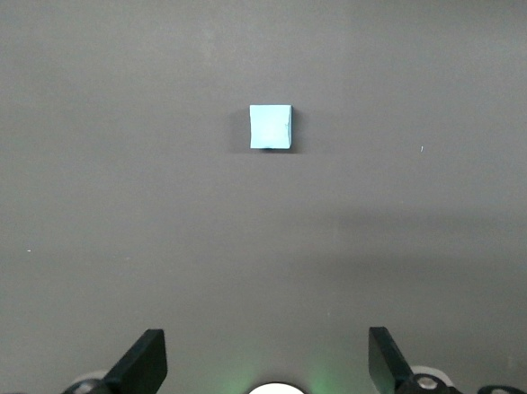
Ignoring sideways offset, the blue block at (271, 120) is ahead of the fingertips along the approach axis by 0.381 m.
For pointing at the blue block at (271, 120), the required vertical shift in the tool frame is up.
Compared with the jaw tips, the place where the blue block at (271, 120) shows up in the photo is higher.
